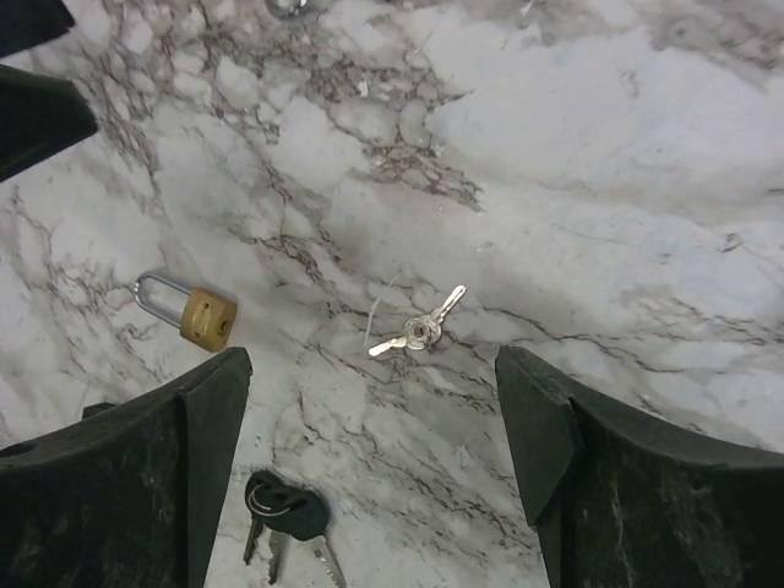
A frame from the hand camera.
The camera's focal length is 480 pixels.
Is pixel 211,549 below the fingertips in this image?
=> Yes.
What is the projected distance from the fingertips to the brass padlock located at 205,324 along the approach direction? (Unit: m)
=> 0.08 m or so.
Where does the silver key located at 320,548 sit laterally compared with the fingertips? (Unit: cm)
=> Probably 3 cm to the left.
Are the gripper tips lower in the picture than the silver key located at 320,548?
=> No.
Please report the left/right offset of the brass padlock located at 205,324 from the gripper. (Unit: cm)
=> My estimate is 10 cm to the left.
